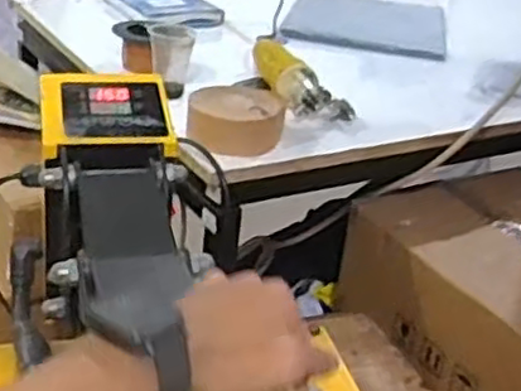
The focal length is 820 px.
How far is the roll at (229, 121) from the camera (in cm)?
103.6
